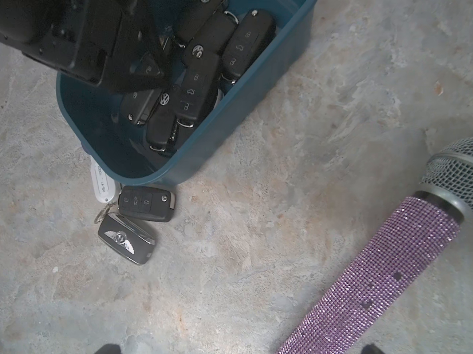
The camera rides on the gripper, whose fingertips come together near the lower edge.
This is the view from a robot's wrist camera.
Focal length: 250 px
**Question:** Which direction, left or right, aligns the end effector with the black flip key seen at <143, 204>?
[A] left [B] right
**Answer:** [A]

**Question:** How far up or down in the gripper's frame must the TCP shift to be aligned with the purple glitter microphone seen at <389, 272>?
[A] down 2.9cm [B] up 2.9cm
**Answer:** [A]

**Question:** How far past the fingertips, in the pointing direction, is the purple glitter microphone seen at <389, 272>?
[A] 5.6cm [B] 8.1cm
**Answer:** [B]

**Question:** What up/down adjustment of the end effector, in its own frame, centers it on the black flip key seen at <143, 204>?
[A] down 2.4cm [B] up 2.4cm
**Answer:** [A]

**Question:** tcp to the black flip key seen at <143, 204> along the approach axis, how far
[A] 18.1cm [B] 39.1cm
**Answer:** [A]

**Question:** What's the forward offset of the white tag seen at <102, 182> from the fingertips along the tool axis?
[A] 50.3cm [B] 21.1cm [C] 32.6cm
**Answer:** [B]

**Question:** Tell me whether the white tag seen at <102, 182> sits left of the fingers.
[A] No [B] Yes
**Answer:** [B]

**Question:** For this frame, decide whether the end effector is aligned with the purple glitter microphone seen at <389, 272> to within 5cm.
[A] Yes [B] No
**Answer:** [B]

